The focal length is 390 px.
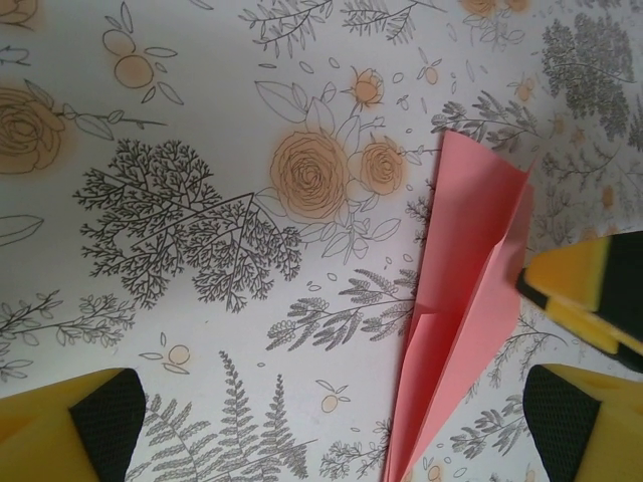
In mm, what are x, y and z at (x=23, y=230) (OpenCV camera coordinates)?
(-93, -3, 119)

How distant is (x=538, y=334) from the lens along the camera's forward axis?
10.68 inches

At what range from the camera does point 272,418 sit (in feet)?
0.538

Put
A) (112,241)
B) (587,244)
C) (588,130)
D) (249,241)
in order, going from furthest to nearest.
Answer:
(588,130) → (587,244) → (249,241) → (112,241)

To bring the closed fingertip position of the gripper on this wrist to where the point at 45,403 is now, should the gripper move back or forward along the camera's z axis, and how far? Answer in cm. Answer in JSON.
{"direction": "back", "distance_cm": 2.1}

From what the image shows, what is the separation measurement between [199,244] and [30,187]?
55mm

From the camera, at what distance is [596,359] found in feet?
1.042

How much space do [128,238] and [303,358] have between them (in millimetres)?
87

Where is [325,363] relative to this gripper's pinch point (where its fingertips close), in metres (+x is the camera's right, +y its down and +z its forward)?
(-0.002, 0.021, 0.084)

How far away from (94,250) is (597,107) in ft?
1.226

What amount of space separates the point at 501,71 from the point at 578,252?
133 mm

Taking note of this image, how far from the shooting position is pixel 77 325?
0.416ft

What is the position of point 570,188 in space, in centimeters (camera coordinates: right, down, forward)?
(18.7, -4.1, 29.6)

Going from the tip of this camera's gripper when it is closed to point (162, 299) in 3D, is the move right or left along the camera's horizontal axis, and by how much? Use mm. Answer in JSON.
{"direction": "left", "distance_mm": 61}

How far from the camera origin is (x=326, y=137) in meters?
0.178

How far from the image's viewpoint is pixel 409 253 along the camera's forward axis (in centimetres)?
20.5

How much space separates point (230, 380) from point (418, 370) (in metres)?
0.101

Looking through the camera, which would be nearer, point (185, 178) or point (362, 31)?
point (185, 178)

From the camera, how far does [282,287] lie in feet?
0.547

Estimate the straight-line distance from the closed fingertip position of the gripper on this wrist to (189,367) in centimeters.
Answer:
7.5

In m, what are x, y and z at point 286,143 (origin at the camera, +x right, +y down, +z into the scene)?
(-0.016, -0.042, 0.168)

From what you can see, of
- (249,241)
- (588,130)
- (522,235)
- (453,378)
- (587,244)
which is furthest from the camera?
(588,130)

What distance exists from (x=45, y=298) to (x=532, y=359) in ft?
0.920

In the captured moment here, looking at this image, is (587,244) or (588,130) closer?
(587,244)

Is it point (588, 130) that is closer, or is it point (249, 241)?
point (249, 241)

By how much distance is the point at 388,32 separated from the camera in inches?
7.82

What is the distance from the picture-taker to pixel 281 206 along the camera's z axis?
0.546 ft
